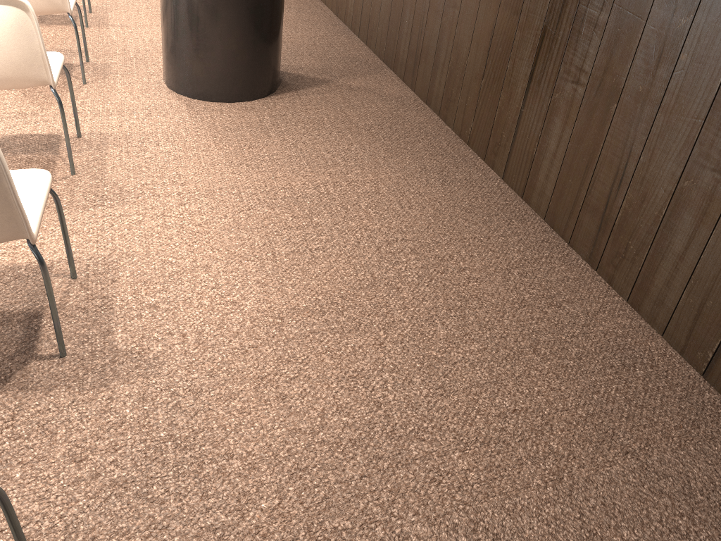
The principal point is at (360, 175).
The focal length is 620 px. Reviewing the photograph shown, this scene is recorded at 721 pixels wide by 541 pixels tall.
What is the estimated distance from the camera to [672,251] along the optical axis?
2.45 metres

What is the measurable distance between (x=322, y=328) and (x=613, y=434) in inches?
42.0

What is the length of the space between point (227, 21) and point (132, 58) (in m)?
1.15

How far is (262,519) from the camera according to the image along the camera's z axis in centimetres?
168

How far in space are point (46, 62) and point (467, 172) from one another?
88.3 inches

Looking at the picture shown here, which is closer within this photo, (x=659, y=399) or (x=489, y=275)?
(x=659, y=399)

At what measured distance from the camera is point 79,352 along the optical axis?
2.10 meters

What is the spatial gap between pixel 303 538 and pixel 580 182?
6.54 ft

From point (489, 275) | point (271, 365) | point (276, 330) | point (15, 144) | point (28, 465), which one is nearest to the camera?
point (28, 465)

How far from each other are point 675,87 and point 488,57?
136cm

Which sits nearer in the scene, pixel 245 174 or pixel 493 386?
pixel 493 386

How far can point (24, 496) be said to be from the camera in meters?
1.66

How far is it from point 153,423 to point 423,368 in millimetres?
927

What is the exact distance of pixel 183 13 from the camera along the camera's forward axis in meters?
3.78

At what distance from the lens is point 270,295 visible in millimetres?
2467

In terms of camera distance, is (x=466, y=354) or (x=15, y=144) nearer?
(x=466, y=354)

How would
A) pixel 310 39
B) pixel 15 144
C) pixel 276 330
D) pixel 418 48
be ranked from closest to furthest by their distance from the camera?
pixel 276 330
pixel 15 144
pixel 418 48
pixel 310 39

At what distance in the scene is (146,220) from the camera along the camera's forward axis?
2806 mm

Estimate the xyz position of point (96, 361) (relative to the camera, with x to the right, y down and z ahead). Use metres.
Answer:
(-0.89, 0.63, 2.08)

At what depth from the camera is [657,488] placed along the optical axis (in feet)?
6.27

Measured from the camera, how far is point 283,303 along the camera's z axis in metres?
2.44

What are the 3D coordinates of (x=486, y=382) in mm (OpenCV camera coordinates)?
(452, 739, 2205)

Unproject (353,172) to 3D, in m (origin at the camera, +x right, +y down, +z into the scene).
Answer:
(-0.04, -0.02, 3.43)
